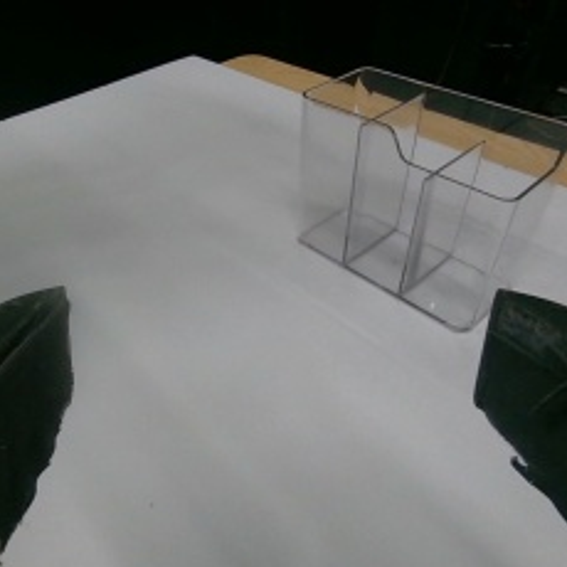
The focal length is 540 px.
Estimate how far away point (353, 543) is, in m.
0.215
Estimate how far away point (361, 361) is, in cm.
28.4
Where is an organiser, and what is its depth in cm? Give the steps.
Position in the image: (454, 146)
Edges: (368, 279), (450, 91)
Apparent size = √((450 - 368)² + (279 - 91)²) = 205 px
Real size ≈ 11.3 cm
Depth = focal length · real size / apparent size = 540 · 11.3 / 205 = 29.8 cm
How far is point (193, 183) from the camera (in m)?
0.429
